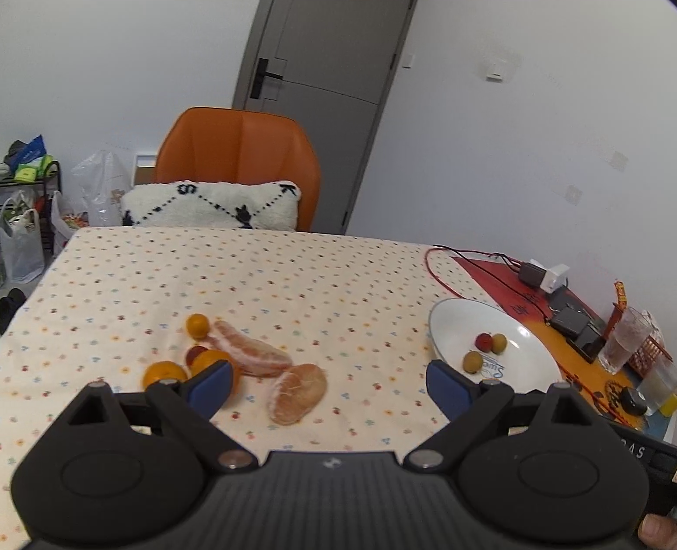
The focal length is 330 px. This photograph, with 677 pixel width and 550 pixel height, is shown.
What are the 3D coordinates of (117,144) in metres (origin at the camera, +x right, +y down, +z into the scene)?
(-1.197, -0.727, 1.374)

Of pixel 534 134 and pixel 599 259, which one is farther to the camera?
pixel 534 134

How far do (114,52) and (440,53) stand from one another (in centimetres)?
168.8

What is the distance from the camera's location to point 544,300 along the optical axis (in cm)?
65.3

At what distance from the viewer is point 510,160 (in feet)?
3.38

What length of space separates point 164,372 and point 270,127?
0.83 metres

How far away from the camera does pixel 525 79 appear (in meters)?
0.91

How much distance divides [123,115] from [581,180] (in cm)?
204.7

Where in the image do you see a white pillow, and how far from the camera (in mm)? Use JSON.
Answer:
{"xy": [213, 204], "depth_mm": 748}

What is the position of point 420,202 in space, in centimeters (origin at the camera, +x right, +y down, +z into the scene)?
(39.6, -35.3, 152.1)

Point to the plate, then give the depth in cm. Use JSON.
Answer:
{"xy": [449, 314], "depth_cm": 41.5}

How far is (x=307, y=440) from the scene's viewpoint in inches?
9.33

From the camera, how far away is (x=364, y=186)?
6.621ft

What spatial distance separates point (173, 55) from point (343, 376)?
177.2 cm

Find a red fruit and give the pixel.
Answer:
(195, 354)

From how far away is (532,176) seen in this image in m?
0.95

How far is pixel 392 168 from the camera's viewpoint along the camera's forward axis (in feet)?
5.71

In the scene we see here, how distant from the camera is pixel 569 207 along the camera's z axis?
2.704 feet

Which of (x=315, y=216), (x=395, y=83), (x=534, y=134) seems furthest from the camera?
(x=315, y=216)

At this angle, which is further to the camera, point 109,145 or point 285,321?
point 109,145

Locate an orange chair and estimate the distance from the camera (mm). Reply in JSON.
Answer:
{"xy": [239, 156], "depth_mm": 871}
